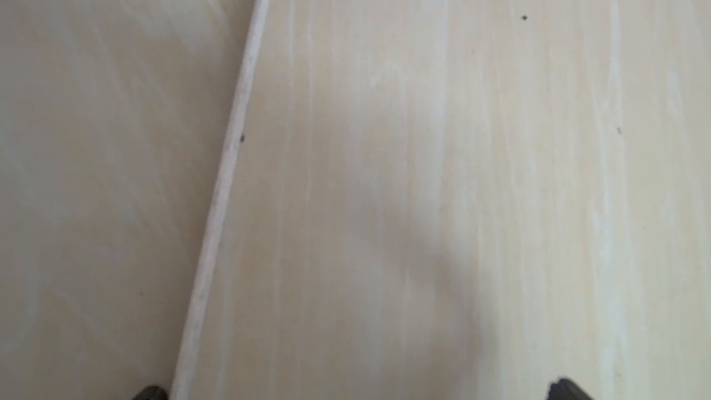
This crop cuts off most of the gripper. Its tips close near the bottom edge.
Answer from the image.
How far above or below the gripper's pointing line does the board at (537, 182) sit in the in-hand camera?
Up: 2.6 cm.

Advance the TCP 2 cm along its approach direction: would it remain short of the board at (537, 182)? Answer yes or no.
Yes.

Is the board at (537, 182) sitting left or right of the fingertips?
Right.

